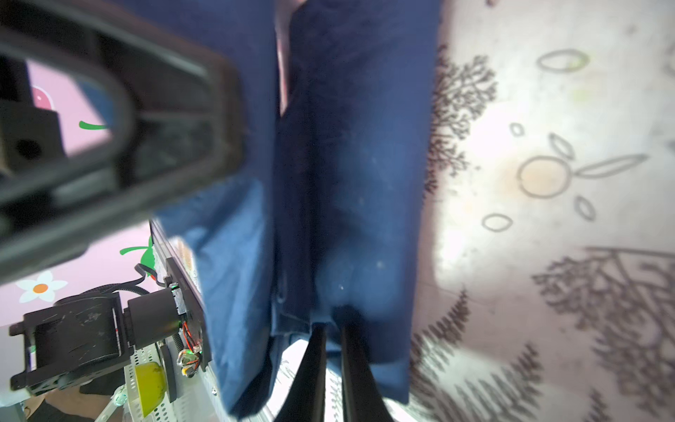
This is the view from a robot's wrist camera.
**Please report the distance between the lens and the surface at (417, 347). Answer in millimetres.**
84

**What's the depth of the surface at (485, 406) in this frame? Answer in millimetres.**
70

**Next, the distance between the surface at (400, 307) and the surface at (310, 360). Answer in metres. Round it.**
0.03

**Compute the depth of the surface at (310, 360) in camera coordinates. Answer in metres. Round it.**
0.07

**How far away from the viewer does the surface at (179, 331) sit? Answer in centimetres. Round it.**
34

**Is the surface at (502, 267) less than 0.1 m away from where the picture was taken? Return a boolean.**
true

